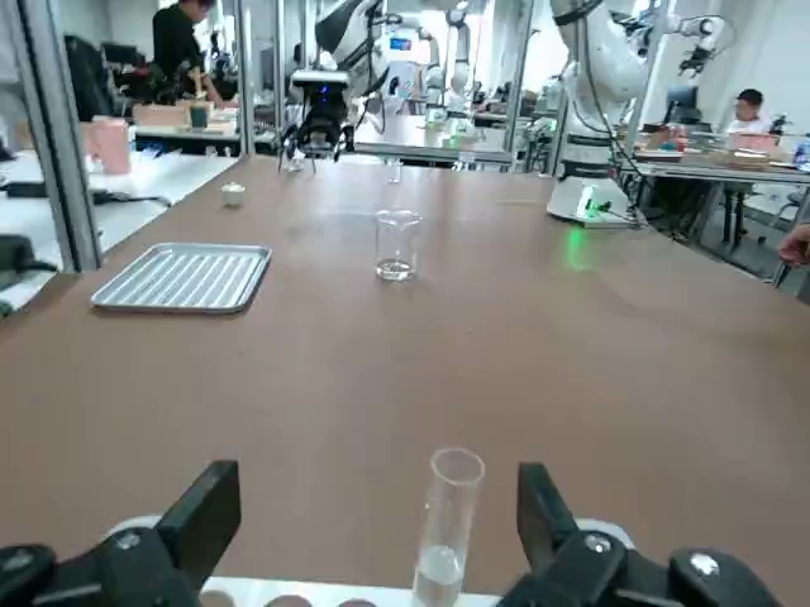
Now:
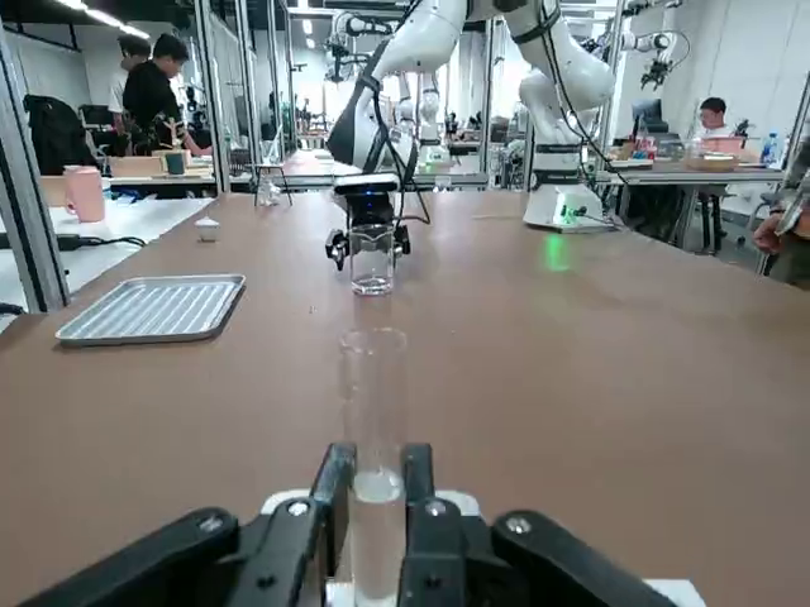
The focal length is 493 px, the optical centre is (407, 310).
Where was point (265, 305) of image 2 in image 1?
[290, 282]
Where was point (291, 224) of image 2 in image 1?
[315, 194]
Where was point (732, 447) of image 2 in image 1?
[732, 470]
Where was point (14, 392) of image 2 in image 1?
[55, 354]
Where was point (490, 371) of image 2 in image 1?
[506, 371]
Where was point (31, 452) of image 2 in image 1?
[75, 416]
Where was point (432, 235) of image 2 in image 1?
[454, 218]
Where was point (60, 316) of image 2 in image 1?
[93, 279]
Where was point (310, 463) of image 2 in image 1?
[334, 451]
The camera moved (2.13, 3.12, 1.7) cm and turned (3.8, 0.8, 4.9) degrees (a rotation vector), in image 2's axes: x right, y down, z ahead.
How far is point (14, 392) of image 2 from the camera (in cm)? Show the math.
Match in image 1: (55, 354)
Lens distortion: small
Corrected for the turn = (55, 354) rotated by (-3.8, -0.8, -4.9) degrees = (47, 419)
Parallax in x = 47 − 14 = 33 px
Pixels from centre = 47 − 407 = -360 px
Depth = (focal length × move right − pixels from centre × move ahead) / parallax = (493 × 2.13 − (-360) × 1.7) / 33 = (1050.09 − (-612)) / 33 = 1662.09 / 33 = 50.4 cm
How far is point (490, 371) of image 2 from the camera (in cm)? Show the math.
Match in image 1: (506, 371)
Lens distortion: small
Corrected for the turn = (506, 371) rotated by (-3.8, -0.8, -4.9) degrees = (506, 396)
Parallax in y = 396 − 371 = 25 px
Pixels from centre = 396 − 310 = 86 px
Depth = (focal length × move down − pixels from centre × move ahead) / parallax = (493 × 3.12 − 86 × 1.7) / 25 = (1538.16 − 146.2) / 25 = 1391.96 / 25 = 55.7 cm
